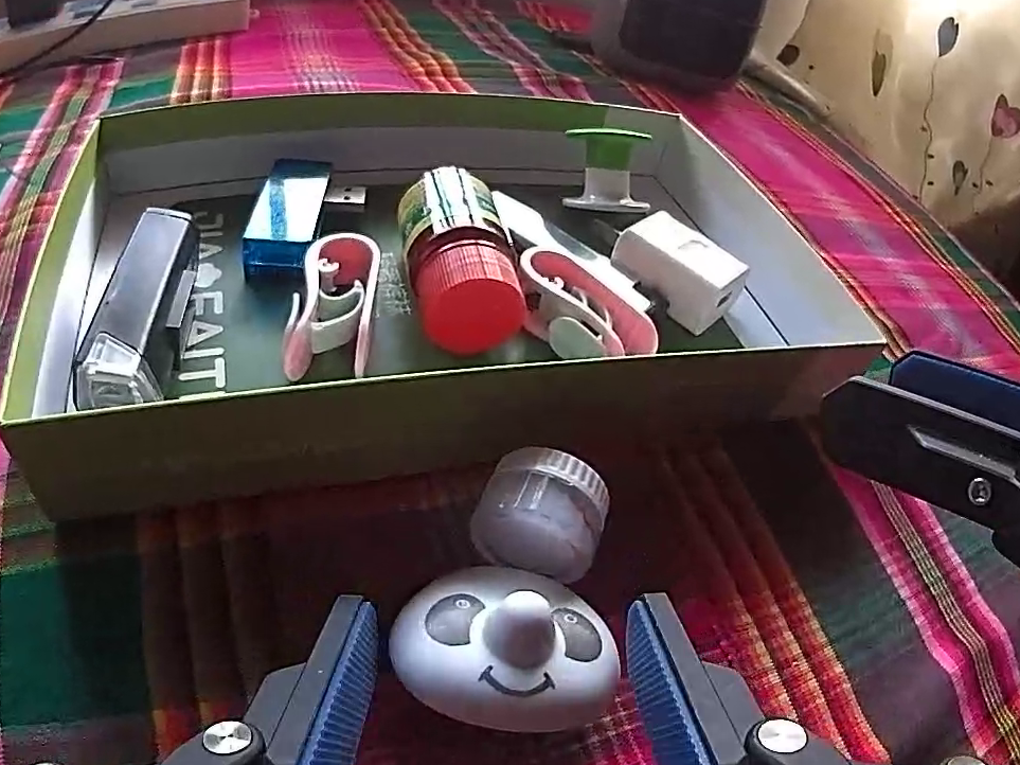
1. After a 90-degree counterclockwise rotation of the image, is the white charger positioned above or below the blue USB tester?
above
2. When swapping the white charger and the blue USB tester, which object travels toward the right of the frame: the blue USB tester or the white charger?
the blue USB tester
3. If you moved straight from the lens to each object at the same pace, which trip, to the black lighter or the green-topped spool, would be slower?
the green-topped spool
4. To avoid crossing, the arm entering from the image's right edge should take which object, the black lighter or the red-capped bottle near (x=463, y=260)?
the red-capped bottle
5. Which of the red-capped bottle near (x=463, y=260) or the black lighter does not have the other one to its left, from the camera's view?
the black lighter
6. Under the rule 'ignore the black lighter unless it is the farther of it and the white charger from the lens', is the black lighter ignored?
yes
